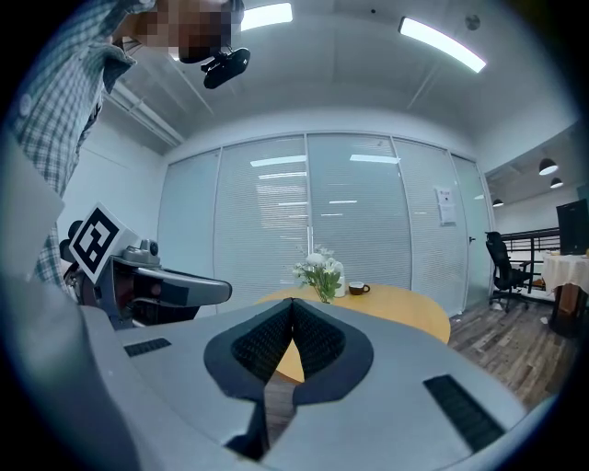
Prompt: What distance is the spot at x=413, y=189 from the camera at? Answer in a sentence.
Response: Seen from the camera, the spot at x=413, y=189 lies at a depth of 126 cm.

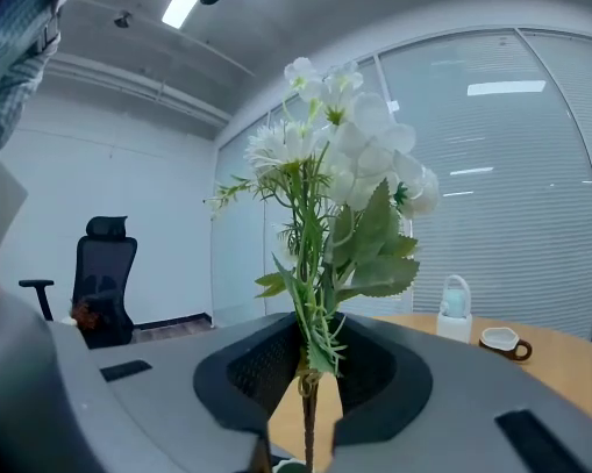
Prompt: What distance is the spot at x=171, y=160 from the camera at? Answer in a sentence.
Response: Seen from the camera, the spot at x=171, y=160 lies at a depth of 193 cm.

